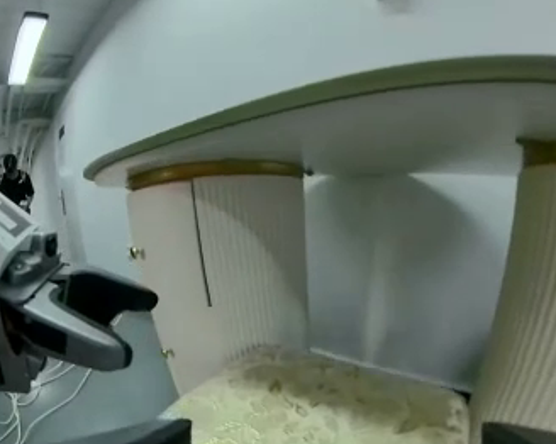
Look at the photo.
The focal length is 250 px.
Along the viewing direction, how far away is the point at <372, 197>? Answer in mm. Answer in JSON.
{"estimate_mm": 720}

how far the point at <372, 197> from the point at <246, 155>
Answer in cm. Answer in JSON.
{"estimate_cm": 43.4}

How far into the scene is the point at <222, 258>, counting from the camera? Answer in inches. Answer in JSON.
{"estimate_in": 18.1}

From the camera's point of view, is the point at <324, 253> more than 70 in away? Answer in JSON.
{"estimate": false}

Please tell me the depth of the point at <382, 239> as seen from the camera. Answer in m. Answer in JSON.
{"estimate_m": 0.709}

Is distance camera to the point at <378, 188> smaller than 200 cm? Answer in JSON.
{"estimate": true}

